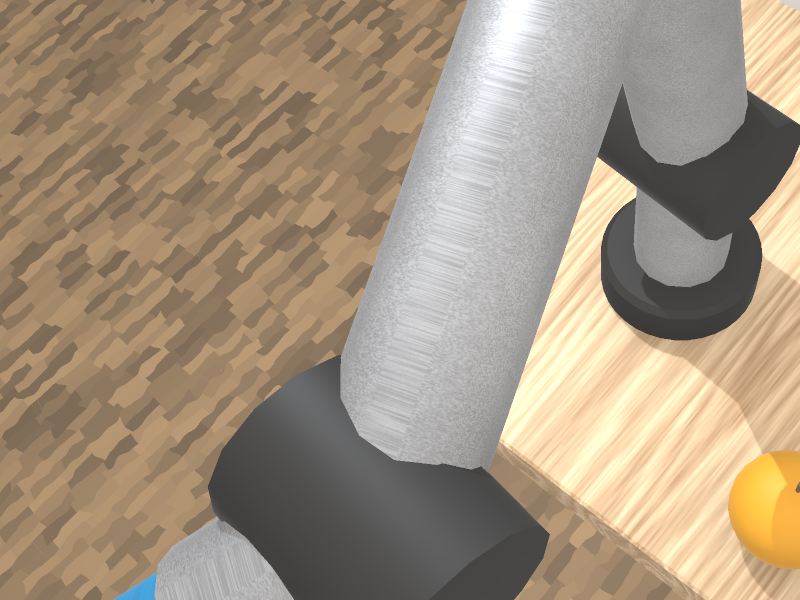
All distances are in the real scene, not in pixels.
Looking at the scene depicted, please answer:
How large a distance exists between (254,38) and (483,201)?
5.838 ft

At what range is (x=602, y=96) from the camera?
344 millimetres

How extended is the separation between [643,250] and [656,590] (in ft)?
2.894

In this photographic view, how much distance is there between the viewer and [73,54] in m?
2.079

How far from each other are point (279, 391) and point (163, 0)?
1.920m

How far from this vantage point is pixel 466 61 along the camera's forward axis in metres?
0.344

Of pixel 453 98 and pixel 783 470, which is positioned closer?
pixel 453 98

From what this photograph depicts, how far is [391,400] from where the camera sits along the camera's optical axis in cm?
32.9

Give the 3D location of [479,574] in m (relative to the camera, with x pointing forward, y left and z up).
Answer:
(0.318, -0.023, -0.079)

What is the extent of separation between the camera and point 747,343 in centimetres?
68.4

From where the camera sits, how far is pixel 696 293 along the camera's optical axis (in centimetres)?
66.7

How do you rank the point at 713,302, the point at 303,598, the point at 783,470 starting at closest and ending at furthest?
1. the point at 303,598
2. the point at 783,470
3. the point at 713,302

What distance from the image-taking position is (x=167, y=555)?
36.8 centimetres

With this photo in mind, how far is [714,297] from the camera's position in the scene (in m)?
0.664

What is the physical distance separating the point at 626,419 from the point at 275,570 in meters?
0.382

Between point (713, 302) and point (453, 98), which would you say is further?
point (713, 302)

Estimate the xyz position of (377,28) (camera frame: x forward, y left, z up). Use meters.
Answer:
(1.991, 0.041, 0.492)

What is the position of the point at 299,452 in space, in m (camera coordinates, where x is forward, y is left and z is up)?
(0.329, 0.030, -0.046)

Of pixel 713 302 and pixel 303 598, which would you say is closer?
pixel 303 598

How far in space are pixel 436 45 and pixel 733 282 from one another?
4.470 ft

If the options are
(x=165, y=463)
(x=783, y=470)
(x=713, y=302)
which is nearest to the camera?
(x=783, y=470)

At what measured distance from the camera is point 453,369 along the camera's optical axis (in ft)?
1.078

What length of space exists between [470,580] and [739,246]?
0.424m
